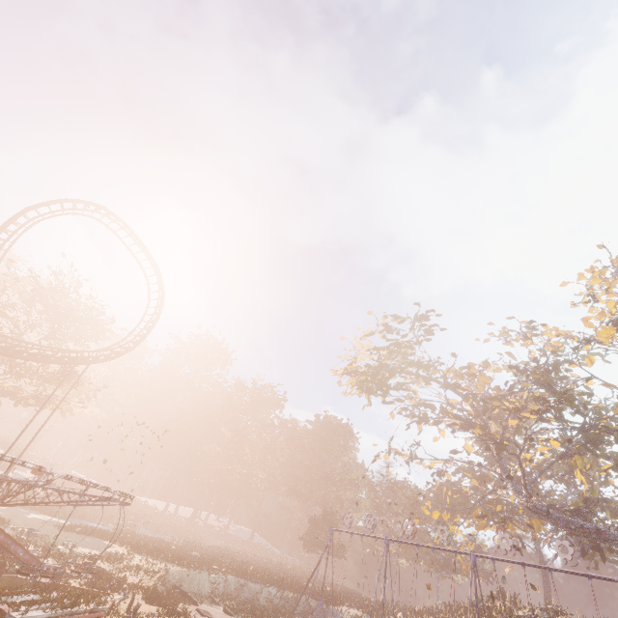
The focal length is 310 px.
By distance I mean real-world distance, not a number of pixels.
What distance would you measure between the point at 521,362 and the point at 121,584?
34.3 m

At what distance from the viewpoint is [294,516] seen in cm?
7706

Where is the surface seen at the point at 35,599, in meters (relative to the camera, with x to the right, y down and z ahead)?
(-8.93, 9.46, 10.08)

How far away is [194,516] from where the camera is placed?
2662 inches

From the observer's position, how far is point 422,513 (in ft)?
182

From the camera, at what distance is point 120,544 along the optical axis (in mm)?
25781

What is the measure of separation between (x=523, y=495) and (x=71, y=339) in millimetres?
44007

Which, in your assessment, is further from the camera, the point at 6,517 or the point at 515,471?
the point at 6,517

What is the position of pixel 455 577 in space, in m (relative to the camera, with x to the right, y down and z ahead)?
(24.35, 44.77, 51.44)

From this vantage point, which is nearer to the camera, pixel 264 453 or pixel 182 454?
pixel 182 454

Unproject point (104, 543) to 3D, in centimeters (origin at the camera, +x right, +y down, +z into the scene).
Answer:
(-1692, 1940, 2559)

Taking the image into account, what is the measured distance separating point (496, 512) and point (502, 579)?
1494 cm

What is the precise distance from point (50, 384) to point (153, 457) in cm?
3889

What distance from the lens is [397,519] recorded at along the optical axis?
6178 centimetres

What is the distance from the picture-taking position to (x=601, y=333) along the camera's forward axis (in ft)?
91.9

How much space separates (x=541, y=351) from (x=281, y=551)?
78.9m

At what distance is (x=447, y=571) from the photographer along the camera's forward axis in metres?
46.9

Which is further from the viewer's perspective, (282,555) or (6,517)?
(282,555)

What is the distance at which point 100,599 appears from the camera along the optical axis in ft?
36.5

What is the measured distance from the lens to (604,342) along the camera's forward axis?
27.6 metres

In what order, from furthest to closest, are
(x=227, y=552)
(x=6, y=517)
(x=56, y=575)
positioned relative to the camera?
(x=227, y=552)
(x=6, y=517)
(x=56, y=575)

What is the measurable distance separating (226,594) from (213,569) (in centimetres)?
314

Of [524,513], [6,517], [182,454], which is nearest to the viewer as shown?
[6,517]
